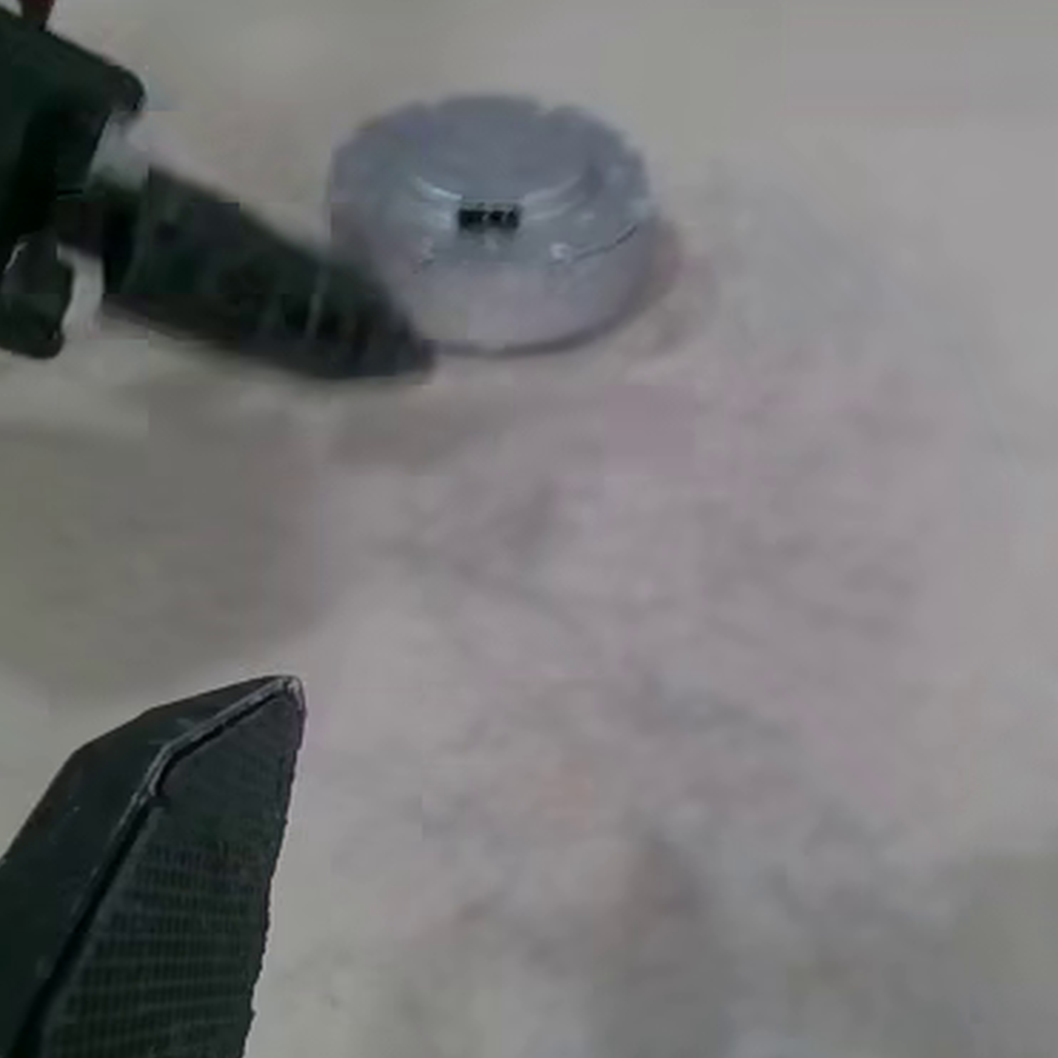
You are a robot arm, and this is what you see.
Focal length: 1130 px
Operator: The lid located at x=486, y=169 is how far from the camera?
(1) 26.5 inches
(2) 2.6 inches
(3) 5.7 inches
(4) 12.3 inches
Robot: (4)
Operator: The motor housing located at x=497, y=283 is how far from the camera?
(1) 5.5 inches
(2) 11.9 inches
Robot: (2)
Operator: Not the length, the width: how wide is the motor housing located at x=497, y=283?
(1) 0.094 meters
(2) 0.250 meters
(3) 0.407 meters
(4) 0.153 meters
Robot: (1)
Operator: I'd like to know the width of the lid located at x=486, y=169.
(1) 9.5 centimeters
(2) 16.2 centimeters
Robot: (1)
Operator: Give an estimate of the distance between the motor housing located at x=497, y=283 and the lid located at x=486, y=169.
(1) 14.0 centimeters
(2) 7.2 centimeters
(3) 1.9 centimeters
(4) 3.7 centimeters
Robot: (4)
